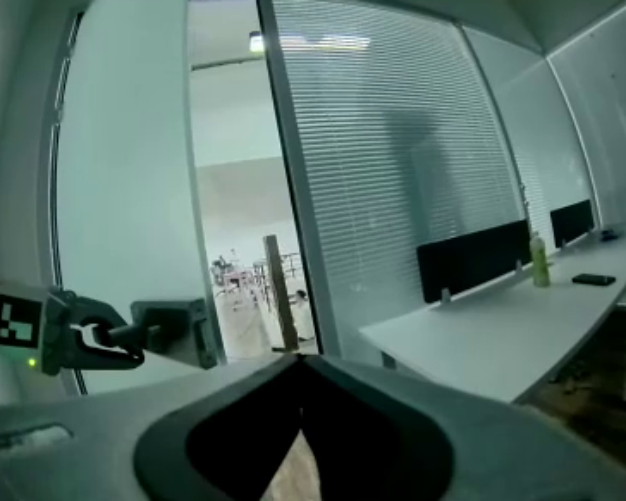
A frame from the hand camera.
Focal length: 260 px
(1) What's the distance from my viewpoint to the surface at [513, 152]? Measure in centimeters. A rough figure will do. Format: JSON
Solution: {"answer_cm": 117}
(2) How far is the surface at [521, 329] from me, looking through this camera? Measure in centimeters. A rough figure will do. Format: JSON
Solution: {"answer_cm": 57}
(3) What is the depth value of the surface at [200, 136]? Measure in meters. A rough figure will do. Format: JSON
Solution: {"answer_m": 2.38}
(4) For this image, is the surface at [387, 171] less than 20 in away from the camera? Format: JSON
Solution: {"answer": false}
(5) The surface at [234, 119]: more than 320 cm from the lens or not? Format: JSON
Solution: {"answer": false}
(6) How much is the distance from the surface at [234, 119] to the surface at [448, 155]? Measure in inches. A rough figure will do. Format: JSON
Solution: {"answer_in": 88}
